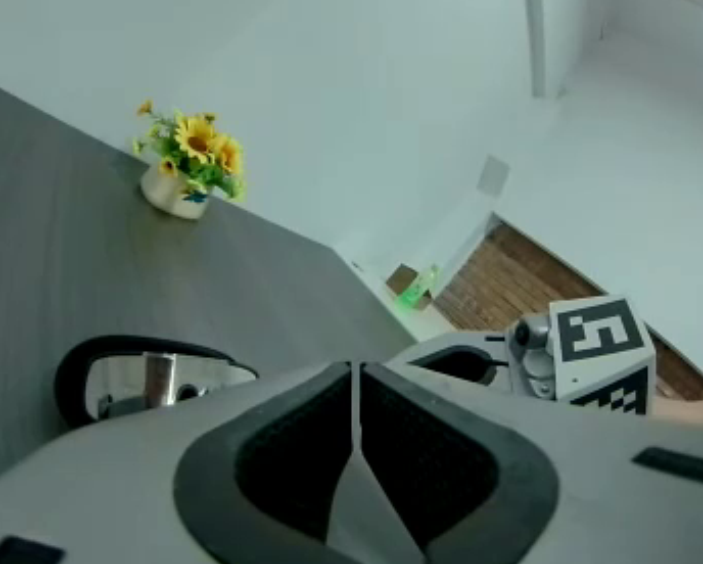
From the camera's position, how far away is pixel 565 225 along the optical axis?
143.0cm

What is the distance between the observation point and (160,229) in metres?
0.422

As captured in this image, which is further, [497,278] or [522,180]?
[497,278]

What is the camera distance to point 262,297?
0.514 meters

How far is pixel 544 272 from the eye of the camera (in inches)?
62.79

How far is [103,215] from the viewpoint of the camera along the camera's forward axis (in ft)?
1.101

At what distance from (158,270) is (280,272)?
0.306 meters

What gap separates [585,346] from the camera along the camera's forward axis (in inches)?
6.62

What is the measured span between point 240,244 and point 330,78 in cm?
46.0

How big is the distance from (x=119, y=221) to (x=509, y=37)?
141.4 cm

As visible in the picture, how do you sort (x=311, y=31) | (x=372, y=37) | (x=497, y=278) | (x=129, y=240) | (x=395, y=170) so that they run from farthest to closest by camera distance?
1. (x=497, y=278)
2. (x=395, y=170)
3. (x=372, y=37)
4. (x=311, y=31)
5. (x=129, y=240)

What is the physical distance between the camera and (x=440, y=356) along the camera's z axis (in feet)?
0.820

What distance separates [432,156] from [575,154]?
0.966 m

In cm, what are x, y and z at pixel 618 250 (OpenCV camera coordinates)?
(135.4, -9.8, 129.3)

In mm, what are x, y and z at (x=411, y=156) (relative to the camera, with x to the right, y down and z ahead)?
(227, -461, 1067)

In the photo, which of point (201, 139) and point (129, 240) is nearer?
point (129, 240)

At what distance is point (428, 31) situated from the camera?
699 mm
